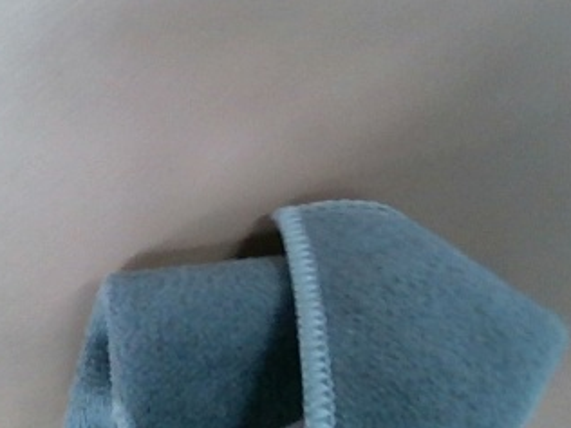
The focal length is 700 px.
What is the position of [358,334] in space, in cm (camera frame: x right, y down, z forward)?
(1.6, 2.7, 15.9)

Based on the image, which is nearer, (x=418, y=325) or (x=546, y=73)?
(x=418, y=325)

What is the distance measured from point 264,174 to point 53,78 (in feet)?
0.20

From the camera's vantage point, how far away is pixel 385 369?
15.6 cm

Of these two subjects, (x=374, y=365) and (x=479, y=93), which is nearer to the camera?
(x=374, y=365)

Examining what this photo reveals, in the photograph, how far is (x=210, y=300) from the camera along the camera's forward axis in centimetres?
17.2

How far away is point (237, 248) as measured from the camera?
19.5 centimetres

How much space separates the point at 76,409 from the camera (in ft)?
0.63

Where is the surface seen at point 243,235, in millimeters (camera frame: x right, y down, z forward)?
(-12, 6, 194)

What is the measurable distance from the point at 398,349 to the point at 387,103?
6.7 cm

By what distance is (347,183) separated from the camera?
0.20 meters

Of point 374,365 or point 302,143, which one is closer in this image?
point 374,365

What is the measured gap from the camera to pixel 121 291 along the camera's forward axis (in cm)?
17.1

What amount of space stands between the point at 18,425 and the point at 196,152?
9.8 cm

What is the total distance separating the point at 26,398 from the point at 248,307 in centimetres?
7.7

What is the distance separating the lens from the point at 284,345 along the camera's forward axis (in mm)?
171

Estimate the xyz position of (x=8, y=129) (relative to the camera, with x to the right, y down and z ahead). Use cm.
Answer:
(-7.2, -2.2, 17.5)

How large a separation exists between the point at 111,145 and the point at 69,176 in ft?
0.05

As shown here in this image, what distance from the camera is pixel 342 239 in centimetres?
17.8

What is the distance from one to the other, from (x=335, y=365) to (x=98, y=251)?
0.245ft

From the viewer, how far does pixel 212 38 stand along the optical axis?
17.8 cm
